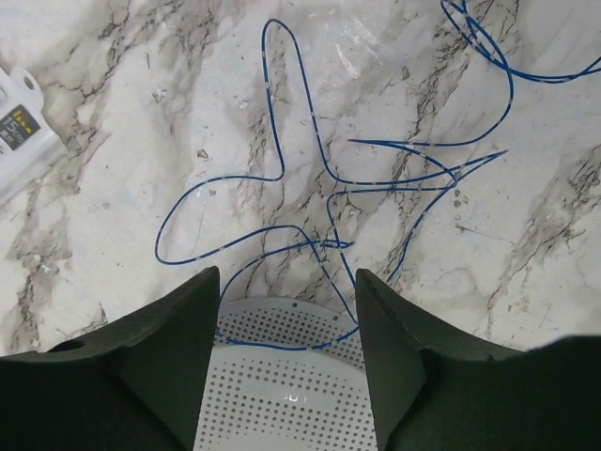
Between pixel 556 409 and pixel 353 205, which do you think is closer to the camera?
pixel 556 409

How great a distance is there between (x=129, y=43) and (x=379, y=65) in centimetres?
15.6

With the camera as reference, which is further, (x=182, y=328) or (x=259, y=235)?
(x=259, y=235)

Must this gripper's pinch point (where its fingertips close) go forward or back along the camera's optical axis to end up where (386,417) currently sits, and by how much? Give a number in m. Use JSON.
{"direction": "back", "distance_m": 0.055}

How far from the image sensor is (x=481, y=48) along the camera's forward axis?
22.4 centimetres

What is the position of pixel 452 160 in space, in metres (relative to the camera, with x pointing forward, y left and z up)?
(0.238, -0.096, 0.045)

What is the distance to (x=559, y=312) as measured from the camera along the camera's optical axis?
0.259 metres

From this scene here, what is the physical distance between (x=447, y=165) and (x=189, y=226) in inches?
6.93

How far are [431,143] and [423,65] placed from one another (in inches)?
1.88

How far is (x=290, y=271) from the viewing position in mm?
255

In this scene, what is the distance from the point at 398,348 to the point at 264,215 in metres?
0.175

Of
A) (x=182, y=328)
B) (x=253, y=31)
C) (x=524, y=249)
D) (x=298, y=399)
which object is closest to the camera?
(x=182, y=328)

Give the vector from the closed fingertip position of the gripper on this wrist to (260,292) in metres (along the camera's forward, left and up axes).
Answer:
(0.110, 0.024, -0.025)

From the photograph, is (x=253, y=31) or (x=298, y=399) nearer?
(x=298, y=399)

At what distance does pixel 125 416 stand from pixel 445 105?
23.3 cm

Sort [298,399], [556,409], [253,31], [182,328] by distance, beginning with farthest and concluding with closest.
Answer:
1. [253,31]
2. [298,399]
3. [182,328]
4. [556,409]

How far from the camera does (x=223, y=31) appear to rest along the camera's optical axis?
0.224 metres

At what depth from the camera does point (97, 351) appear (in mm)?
67

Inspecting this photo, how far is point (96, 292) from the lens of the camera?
260mm

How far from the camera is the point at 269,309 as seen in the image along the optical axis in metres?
0.259

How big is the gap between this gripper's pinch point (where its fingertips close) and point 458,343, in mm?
84

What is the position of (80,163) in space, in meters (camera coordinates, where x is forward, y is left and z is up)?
(0.241, 0.148, 0.044)

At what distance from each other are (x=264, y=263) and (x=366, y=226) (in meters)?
0.074

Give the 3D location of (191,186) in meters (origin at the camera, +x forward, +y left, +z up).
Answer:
(0.244, 0.075, 0.029)

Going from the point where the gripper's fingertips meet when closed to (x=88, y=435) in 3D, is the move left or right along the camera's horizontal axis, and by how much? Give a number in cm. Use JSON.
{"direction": "left", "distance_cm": 3.0}

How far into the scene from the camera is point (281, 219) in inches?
9.74

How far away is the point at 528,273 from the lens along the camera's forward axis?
25.3cm
